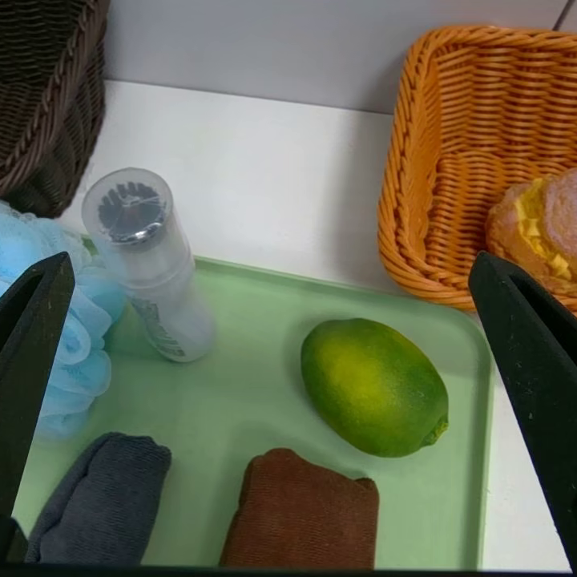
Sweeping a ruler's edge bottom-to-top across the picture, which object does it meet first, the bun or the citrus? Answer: the citrus
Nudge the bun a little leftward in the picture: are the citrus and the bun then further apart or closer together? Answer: closer together
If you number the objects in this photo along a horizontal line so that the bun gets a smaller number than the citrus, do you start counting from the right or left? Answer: right
